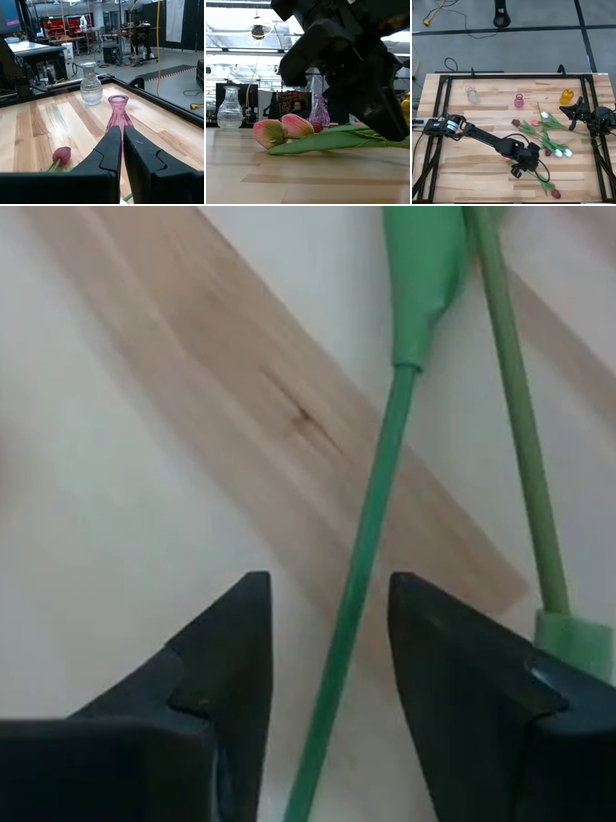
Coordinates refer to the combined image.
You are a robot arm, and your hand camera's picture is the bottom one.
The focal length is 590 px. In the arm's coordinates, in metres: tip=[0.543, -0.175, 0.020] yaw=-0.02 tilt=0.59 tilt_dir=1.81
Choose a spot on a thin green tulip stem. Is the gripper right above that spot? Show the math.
Thin green tulip stem: pixel (347, 604)
Spot straight below the gripper: (337, 605)
Offset right in the image ≈ 0.002 m
Offset up in the image ≈ 0.000 m
Image right, in the arm's axes = (cos(yaw), sin(yaw)) = (cos(-0.02), sin(-0.02)) = (1.000, -0.020)
Image up, in the arm's axes = (-sin(yaw), cos(yaw)) = (0.020, 1.000)
Move = offset right * image right + offset up * image up = 0.002 * (1.000, -0.020) + 0.000 * (0.020, 1.000) = (0.002, 0.000) m
New position = tip + move = (0.543, -0.175) + (0.002, 0.000) = (0.545, -0.175) m
Length of the move = sqrt(0.002^2 + 0.000^2) = 0.002 m
Lined up (within 0.02 m)? 0.002 < 0.02, so yes
